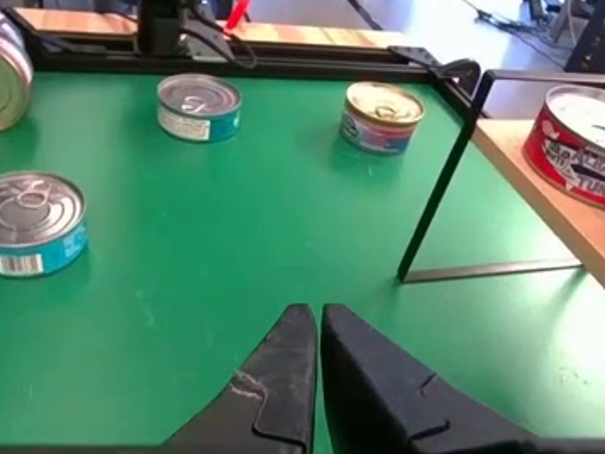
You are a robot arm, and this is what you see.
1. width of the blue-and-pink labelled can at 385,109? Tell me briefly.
I'd say 75 mm.
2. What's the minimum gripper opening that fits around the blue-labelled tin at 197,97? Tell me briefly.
80 mm
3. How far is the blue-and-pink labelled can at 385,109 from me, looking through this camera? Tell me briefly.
It's about 578 mm away.
